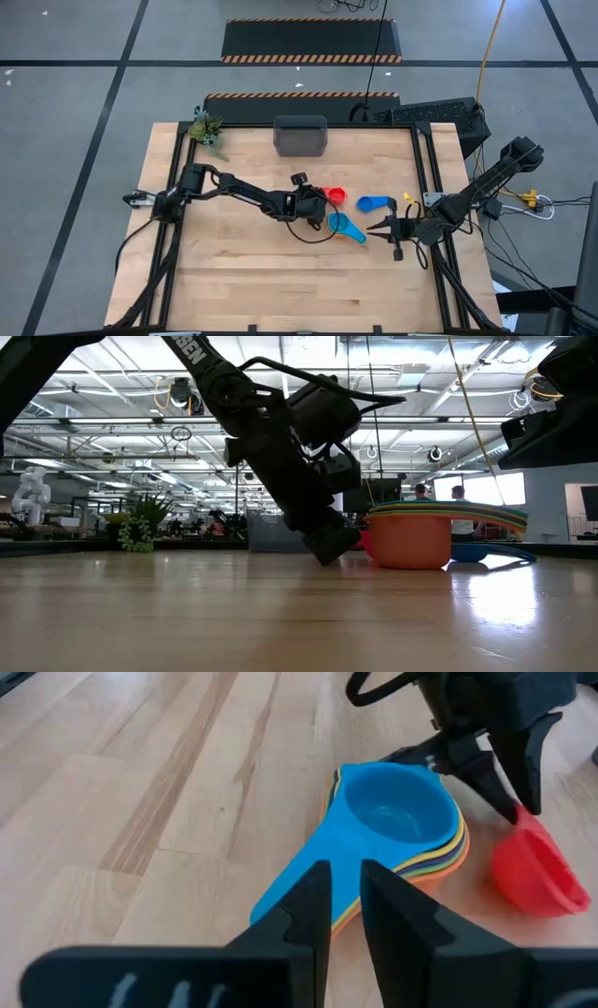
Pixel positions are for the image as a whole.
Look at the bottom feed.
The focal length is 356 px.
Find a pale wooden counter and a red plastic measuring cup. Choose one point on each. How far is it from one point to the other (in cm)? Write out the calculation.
Pale wooden counter: at (121, 778), depth ≈ 25.9 cm
Red plastic measuring cup: at (537, 877), depth ≈ 20.9 cm
Offset in the image plane ≈ 28.0 cm
Depth offset = 25.9 − 20.9 = 5.0 cm
Total distance = √(offset in the image plane² + depth offset²) = √(28.0² + 5.0²) = 28.4 cm
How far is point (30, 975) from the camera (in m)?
0.04
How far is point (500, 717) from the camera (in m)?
0.21
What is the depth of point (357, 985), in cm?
18.2
